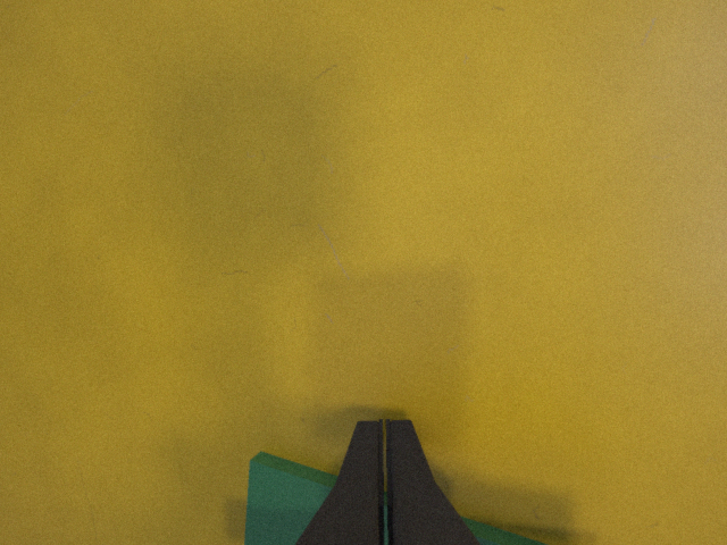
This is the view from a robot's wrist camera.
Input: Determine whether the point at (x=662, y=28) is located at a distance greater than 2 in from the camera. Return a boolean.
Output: True
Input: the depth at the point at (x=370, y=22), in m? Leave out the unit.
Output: 0.115
